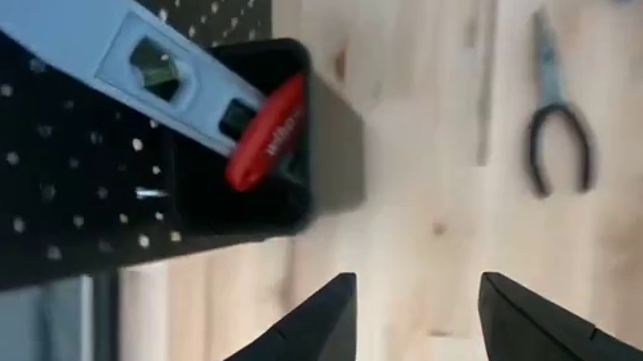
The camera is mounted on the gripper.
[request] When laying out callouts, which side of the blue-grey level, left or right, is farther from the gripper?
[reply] left
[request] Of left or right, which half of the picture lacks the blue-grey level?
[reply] right
